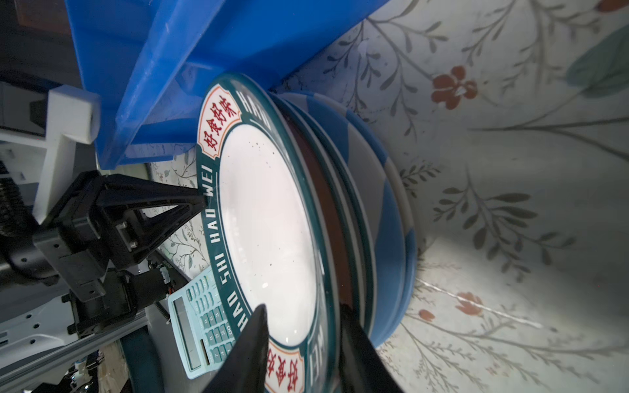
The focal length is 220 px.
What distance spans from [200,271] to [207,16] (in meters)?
0.36

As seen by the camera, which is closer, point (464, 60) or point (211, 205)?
point (464, 60)

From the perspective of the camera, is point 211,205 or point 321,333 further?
point 211,205

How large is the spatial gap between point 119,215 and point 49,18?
0.43m

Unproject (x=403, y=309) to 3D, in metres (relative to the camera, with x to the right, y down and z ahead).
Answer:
(0.059, 0.065, 0.128)

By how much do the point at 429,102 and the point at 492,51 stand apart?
0.095ft

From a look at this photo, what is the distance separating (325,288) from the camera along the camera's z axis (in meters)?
0.07

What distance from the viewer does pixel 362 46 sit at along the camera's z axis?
136mm

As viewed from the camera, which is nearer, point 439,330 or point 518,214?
point 518,214

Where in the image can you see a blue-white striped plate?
(381, 204)

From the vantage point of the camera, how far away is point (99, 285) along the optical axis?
0.568ft

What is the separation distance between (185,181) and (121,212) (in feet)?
0.56

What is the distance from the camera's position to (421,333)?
5.33 inches

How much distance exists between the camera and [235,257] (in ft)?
0.70

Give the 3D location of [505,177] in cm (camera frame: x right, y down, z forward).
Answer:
(9.2, -0.6, 10.0)

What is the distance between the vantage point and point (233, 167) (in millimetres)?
188

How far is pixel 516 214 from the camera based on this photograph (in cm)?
10.0

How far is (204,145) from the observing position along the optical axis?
7.76 inches
